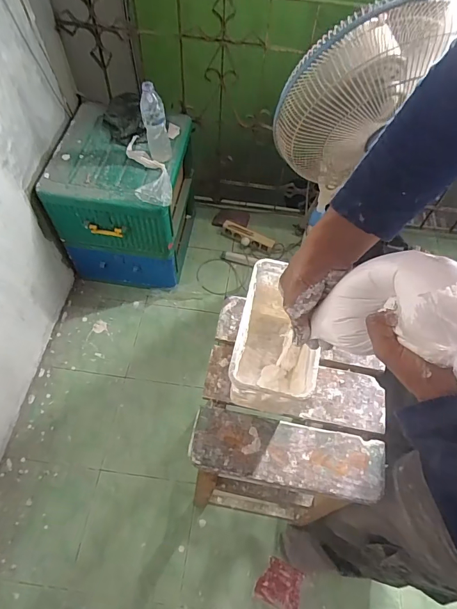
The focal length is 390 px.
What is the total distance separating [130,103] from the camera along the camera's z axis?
4.188 ft

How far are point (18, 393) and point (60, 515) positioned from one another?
1.279ft

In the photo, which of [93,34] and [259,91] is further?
[259,91]

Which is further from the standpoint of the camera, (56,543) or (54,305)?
(54,305)

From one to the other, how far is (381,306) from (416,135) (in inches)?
6.44

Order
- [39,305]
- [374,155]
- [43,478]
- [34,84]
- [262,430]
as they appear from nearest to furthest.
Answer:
[374,155]
[262,430]
[34,84]
[43,478]
[39,305]

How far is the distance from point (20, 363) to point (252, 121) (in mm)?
1110

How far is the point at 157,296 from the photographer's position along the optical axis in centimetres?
147.9

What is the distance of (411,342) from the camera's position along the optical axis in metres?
0.331

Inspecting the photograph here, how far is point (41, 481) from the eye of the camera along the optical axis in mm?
1156

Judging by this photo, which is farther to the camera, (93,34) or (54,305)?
(54,305)

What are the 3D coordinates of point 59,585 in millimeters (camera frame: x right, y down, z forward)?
(-461, 766, 1053)

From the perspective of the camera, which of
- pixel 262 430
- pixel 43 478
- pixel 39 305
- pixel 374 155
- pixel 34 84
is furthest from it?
pixel 39 305

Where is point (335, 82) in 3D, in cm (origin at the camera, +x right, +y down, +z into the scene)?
(17.4, -36.1, 62.7)

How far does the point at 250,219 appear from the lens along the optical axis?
5.698 ft

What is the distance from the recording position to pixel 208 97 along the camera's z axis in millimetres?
1277

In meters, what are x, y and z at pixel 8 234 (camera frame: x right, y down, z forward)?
(-0.605, -0.193, 1.063)

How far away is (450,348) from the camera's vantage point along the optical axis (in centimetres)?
30.9

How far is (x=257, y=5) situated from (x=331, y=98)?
593 millimetres

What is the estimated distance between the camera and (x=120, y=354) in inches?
53.85

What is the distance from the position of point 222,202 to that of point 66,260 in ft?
2.340

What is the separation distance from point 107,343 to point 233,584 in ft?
2.748

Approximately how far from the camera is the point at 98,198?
3.659 feet
